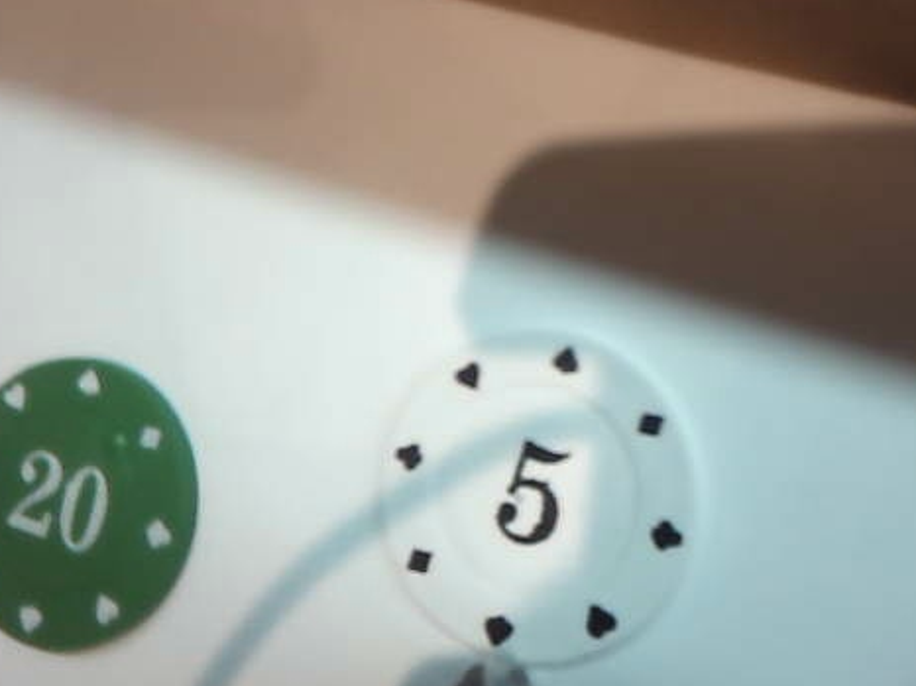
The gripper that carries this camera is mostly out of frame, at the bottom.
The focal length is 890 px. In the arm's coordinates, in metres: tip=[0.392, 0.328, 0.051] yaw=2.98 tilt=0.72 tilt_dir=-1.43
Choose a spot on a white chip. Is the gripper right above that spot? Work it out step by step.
White chip: pixel (539, 506)
Spot straight below the gripper: (524, 649)
Error right in the image: about 0.001 m
Error up in the image: about 0.016 m
Image right, in the arm's axes = (cos(yaw), sin(yaw)) = (cos(2.98), sin(2.98)) = (-0.987, 0.161)
Image up, in the arm's axes = (-sin(yaw), cos(yaw)) = (-0.161, -0.987)
Move = error right * image right + error up * image up = 0.001 * (-0.987, 0.161) + 0.016 * (-0.161, -0.987) = (-0.004, -0.016) m
Target = tip + move = (0.392, 0.328) + (-0.004, -0.016) = (0.388, 0.312) m
Distance to move = sqrt((-0.004)^2 + (-0.016)^2) = 0.016 m
Lined up (within 0.02 m)? 0.016 < 0.02, so yes
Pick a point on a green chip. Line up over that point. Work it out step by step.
Green chip: pixel (71, 490)
Spot straight below the gripper: (524, 649)
Error right in the image: about -0.064 m
Error up in the image: about 0.016 m
Image right, in the arm's axes = (cos(yaw), sin(yaw)) = (cos(2.98), sin(2.98)) = (-0.987, 0.161)
Image up, in the arm's axes = (-sin(yaw), cos(yaw)) = (-0.161, -0.987)
Move = error right * image right + error up * image up = -0.064 * (-0.987, 0.161) + 0.016 * (-0.161, -0.987) = (0.061, -0.026) m
Target = tip + move = (0.392, 0.328) + (0.061, -0.026) = (0.453, 0.302) m
Distance to move = sqrt(0.061^2 + (-0.026)^2) = 0.066 m
Lined up already (within 0.02 m)? 0.066 >= 0.02, so no
